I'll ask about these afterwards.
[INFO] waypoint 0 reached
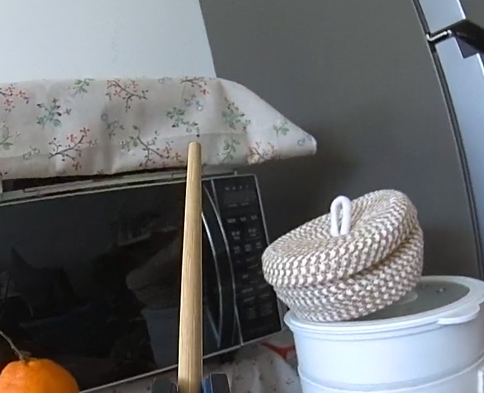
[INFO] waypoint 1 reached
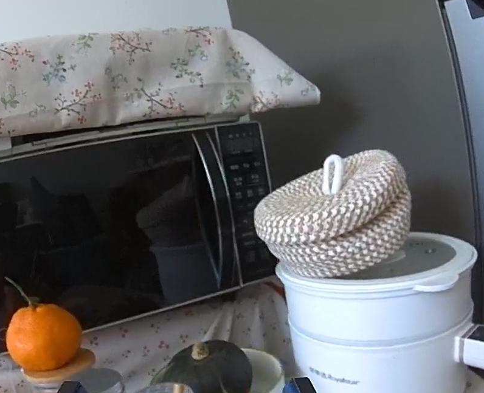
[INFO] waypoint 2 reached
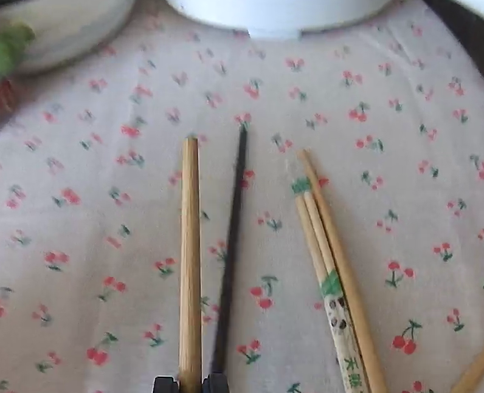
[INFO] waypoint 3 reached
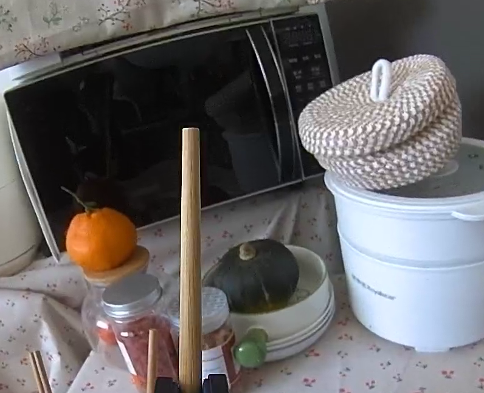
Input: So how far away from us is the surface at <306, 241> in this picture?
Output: 0.75 m
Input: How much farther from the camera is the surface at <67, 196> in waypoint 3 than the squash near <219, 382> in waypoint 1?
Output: 0.14 m
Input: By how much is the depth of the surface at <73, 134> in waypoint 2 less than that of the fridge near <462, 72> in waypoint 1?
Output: 0.26 m
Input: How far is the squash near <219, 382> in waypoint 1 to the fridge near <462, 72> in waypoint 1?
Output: 0.51 m
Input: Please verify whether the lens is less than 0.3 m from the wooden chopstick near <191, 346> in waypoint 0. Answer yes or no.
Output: yes
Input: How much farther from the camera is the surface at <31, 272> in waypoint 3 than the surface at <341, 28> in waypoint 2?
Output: 0.28 m
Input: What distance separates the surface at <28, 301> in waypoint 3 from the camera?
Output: 0.60 m
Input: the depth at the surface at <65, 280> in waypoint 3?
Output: 0.63 m
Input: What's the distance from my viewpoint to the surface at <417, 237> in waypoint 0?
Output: 0.42 m
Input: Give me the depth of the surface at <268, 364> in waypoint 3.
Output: 0.49 m
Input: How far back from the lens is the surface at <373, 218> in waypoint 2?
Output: 0.24 m
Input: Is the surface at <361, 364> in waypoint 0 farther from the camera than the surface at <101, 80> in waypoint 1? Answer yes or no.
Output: no
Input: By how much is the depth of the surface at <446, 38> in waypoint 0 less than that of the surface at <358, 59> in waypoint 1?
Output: 0.15 m
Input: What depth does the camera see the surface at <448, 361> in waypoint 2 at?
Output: 0.19 m
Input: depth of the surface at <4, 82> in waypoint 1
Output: 0.48 m
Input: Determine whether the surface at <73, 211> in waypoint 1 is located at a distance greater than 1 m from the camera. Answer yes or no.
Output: no
